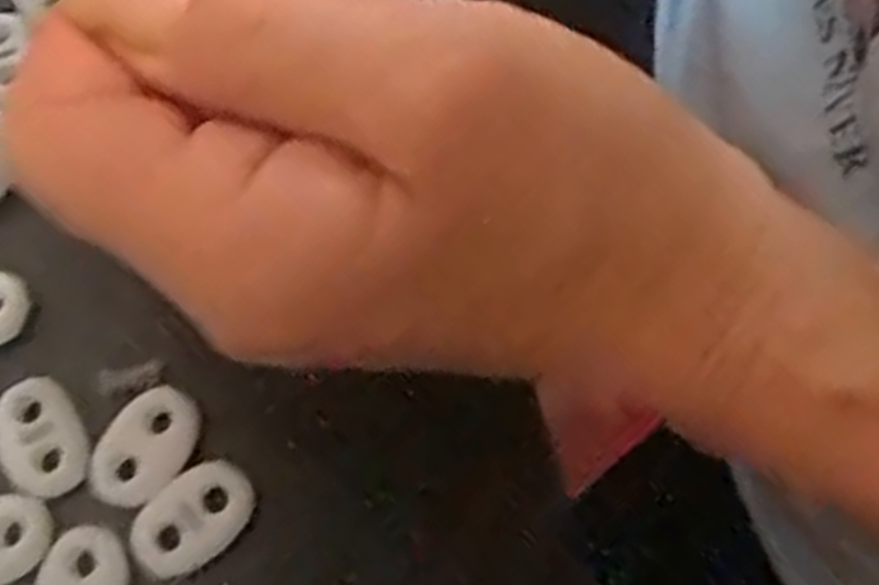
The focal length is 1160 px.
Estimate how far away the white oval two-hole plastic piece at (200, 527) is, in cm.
20.7
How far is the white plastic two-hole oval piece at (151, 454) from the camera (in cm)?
21.2
